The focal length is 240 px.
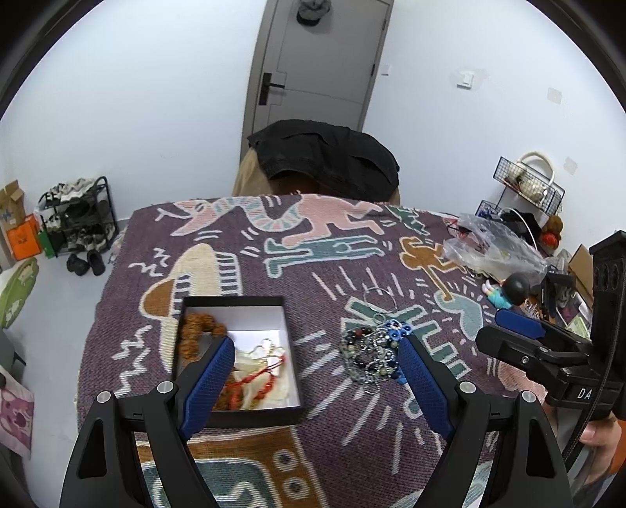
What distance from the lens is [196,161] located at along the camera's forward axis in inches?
53.77

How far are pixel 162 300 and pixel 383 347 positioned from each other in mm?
279

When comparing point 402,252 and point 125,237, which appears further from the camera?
point 402,252

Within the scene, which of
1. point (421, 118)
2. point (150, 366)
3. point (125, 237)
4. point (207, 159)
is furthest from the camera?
point (207, 159)

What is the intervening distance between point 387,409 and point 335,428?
61 millimetres

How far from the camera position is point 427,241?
0.515 metres

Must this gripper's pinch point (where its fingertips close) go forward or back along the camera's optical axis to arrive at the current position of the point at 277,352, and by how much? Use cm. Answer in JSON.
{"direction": "forward", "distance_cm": 9.6}

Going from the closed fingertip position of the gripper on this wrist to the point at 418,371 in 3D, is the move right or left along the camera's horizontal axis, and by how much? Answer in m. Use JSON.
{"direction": "right", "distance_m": 0.044}

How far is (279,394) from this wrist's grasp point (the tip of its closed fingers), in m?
0.112

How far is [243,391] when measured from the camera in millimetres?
177

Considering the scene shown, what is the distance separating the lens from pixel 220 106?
1.170 m

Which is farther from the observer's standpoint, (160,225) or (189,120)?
(189,120)

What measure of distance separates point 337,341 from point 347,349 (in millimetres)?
18

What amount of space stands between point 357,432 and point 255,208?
0.415m

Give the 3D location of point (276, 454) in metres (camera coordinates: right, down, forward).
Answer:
(-0.034, 0.159, 0.163)

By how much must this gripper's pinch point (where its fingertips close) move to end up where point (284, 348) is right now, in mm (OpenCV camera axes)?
(-29, 39, 92)

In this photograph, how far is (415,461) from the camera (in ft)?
0.560

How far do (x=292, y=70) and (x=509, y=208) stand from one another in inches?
57.37

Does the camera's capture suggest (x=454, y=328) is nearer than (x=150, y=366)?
No

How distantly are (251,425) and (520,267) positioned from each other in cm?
54.6

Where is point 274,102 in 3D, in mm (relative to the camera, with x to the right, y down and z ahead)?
(-266, -1099, 1271)

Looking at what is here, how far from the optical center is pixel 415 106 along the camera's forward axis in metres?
1.070

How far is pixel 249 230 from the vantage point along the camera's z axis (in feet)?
1.359

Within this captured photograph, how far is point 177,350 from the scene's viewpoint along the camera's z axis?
0.169 meters

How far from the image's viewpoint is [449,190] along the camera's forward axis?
100.8cm

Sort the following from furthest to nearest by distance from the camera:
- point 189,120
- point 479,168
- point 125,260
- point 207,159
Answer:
point 207,159, point 189,120, point 479,168, point 125,260

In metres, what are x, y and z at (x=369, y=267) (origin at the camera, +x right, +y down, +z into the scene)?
(0.091, -0.008, 0.397)
